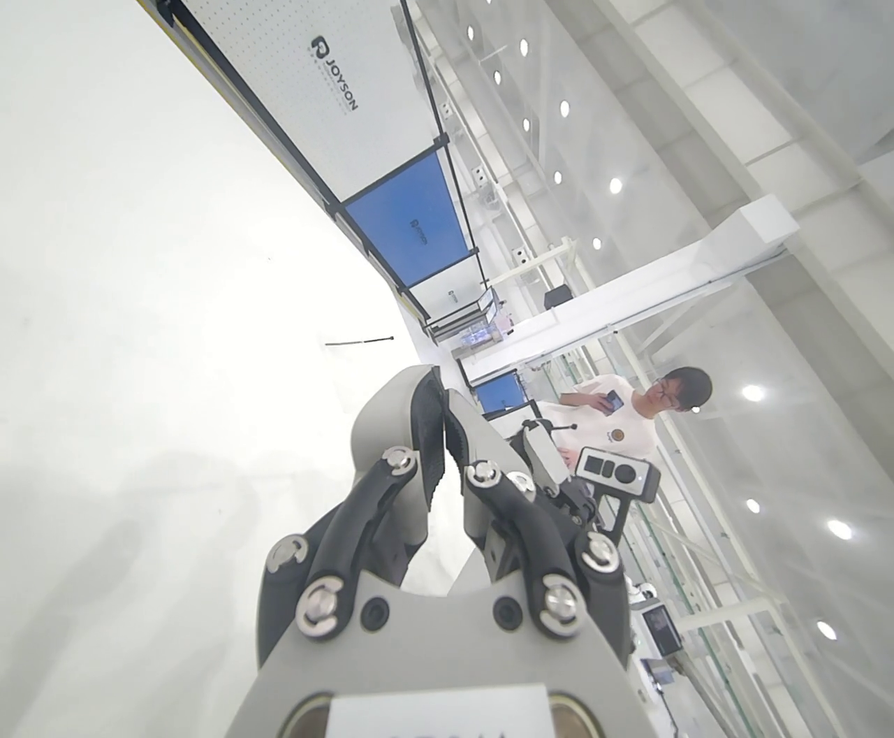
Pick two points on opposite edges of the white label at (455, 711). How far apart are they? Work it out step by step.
True span ≈ 3.3 cm
Opposite edges: (330, 711), (549, 711)
Span in pixels = 549 − 330 = 219 px
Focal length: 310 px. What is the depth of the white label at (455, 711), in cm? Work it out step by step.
Depth = focal length × true span ÷ span in pixels = 310 × 3.3 ÷ 219 = 4.7 cm
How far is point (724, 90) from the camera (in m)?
2.824
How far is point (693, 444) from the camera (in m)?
4.104
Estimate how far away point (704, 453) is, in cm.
399.7
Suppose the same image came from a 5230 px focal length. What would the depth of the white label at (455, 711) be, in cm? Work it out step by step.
Depth = focal length × true span ÷ span in pixels = 5230 × 3.3 ÷ 219 = 78.8 cm
